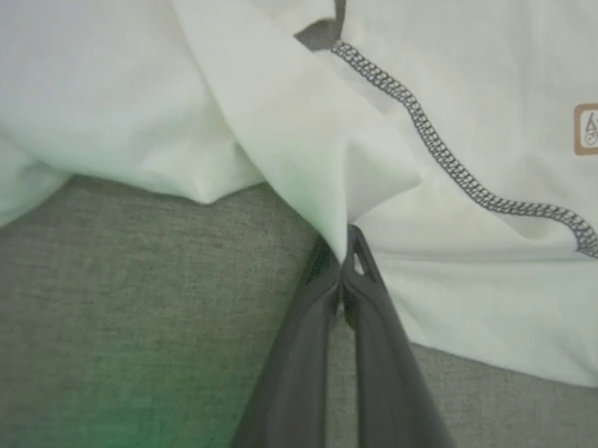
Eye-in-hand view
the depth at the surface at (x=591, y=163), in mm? Depth: 140 millimeters.
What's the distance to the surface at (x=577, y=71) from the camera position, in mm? 141 millimeters from the camera.
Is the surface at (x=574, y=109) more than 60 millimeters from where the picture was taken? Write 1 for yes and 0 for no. 1
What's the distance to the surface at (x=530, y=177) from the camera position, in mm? Maybe 137 millimeters.
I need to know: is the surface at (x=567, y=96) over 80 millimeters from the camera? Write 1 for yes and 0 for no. 1
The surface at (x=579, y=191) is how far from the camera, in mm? That's 136 millimeters.
